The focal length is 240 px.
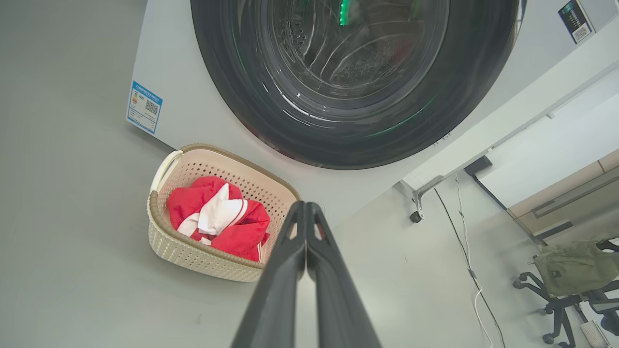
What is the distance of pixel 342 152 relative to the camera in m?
0.448

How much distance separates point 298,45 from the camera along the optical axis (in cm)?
42.3

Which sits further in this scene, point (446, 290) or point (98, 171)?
point (446, 290)

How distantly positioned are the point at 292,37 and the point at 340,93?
0.429 feet

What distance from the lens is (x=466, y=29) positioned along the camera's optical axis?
12.91 inches

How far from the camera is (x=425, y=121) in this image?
0.392 meters

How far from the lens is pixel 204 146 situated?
1.516ft

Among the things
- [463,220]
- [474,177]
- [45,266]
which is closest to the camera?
[45,266]

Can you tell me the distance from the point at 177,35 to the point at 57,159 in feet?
1.045

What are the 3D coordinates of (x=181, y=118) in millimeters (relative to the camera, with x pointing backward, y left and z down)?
(-499, 267, -114)

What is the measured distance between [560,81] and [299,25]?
102.7cm

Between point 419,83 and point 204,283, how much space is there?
1.711 feet

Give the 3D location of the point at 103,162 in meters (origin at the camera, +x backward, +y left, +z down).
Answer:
(-0.469, 0.413, -0.021)

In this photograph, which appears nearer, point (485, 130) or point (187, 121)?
point (187, 121)

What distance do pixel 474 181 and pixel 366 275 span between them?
2.973m

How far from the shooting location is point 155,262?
0.420m

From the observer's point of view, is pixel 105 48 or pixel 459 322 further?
pixel 459 322

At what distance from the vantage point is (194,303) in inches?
16.44

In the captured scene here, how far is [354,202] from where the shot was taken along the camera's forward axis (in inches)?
22.87

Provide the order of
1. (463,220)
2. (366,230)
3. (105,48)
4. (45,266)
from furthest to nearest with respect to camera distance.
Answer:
(463,220)
(366,230)
(105,48)
(45,266)

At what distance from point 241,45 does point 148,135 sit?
351 mm

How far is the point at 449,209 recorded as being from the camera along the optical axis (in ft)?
5.595

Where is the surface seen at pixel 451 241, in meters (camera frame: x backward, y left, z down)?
(-1.350, -0.819, 0.399)
